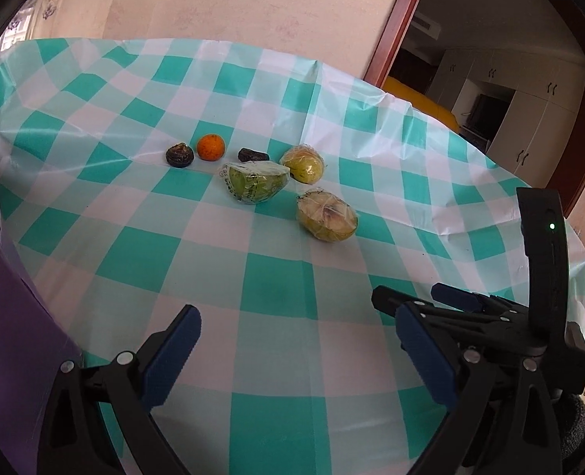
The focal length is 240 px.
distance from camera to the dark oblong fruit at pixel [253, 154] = 29.4 centimeters
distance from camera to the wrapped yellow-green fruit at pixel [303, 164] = 31.4 centimeters
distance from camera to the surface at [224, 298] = 16.1 centimeters
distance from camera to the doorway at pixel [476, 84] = 199.9 centimeters
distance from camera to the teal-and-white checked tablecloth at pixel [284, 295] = 17.9 centimeters
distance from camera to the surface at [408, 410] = 12.5 centimeters
